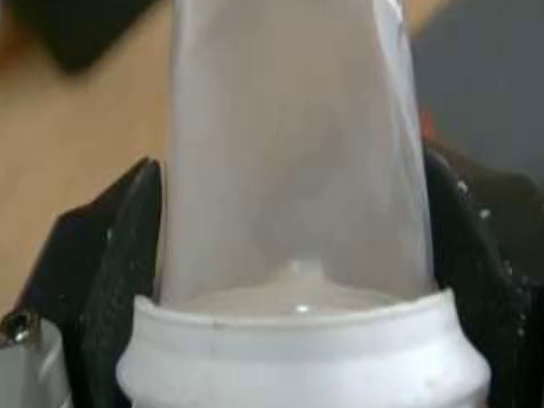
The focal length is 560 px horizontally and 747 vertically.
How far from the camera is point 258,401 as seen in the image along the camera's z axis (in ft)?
0.25

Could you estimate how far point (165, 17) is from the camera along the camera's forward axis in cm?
38.5

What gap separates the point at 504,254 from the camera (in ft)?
0.31

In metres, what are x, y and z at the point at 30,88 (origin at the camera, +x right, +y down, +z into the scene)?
(-0.179, -0.064, 0.395)

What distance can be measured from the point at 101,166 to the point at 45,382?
0.928 feet

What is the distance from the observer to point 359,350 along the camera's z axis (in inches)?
2.99

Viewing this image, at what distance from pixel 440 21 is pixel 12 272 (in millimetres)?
280

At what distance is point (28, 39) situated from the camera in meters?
0.41

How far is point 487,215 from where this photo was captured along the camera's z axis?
0.337 feet

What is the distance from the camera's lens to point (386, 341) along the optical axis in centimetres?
7.7

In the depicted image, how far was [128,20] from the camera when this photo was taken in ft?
1.25

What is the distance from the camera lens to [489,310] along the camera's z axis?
0.10 metres

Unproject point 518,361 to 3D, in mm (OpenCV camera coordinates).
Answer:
(38, 18, 90)

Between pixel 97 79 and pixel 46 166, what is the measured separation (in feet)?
0.19

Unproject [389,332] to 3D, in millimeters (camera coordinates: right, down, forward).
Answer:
(16, 13, 77)
